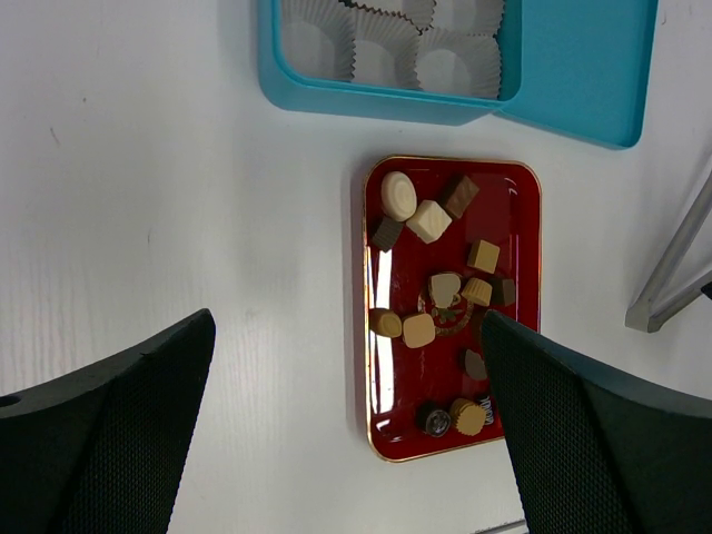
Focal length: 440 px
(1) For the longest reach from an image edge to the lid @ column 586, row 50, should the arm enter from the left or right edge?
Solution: left
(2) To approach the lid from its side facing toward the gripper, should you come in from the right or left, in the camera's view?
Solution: left
